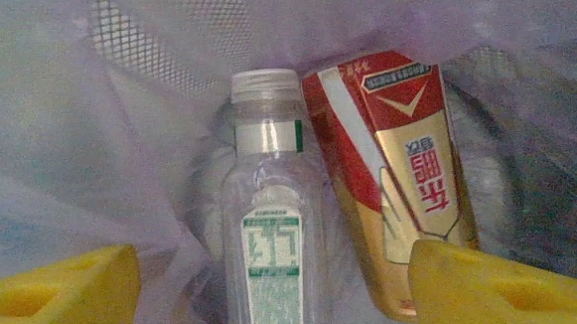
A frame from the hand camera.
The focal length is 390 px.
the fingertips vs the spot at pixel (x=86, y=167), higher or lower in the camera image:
lower
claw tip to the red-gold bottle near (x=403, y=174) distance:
4.5 inches
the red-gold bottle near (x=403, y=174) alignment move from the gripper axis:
right 2.5 inches; down 1.4 inches
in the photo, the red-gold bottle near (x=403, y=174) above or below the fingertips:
above
